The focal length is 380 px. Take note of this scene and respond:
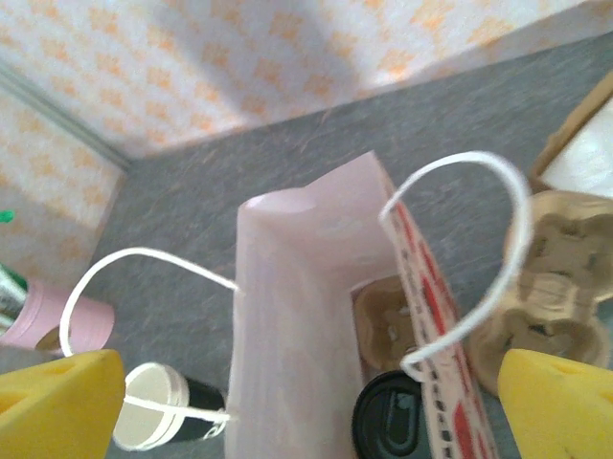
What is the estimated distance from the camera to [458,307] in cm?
43.3

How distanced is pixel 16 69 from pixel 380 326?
0.859m

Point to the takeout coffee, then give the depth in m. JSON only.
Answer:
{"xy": [396, 417], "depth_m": 0.293}

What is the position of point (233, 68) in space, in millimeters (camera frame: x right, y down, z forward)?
(-140, -287, 676)

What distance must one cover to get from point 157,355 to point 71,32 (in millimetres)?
579

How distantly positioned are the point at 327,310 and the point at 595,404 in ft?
1.038

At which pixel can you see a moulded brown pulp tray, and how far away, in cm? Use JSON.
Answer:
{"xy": [387, 326], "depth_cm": 44.8}

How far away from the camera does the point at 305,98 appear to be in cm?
71.8

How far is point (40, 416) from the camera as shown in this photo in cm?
6.6

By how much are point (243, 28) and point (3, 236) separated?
610 mm

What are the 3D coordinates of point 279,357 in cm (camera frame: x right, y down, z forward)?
(-2.3, 9.6, 27.4)

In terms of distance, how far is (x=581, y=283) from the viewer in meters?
0.370

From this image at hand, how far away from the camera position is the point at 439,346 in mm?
137

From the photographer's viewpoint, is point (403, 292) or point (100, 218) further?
point (100, 218)

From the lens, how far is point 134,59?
0.688 meters

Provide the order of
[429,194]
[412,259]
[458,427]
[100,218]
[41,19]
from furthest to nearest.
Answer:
[100,218]
[41,19]
[429,194]
[412,259]
[458,427]

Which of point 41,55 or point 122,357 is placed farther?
point 41,55

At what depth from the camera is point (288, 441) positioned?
0.835 ft

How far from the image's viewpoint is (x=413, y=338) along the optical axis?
43.4 centimetres
